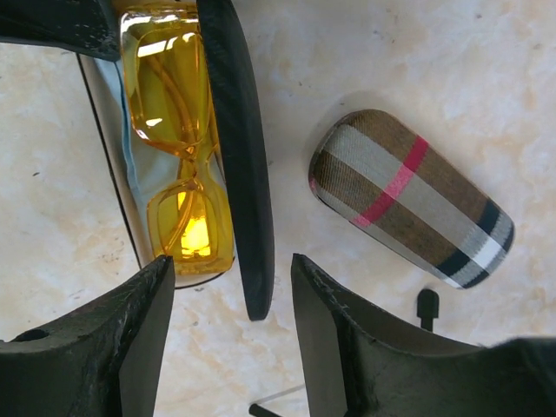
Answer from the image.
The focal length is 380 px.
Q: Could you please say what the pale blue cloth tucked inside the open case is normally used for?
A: It is normally used for wiping lenses clean.
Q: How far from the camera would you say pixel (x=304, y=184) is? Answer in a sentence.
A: The camera sees pixel (x=304, y=184) at a depth of 24.1 cm.
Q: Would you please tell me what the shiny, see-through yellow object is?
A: It is a pair of glasses with yellow lenses and a yellow frame.
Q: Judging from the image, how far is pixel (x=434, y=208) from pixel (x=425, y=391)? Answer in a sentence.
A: Pixel (x=434, y=208) and pixel (x=425, y=391) are 19.0 cm apart.
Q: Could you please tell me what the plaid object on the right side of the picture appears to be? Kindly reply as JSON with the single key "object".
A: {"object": "glasses case"}
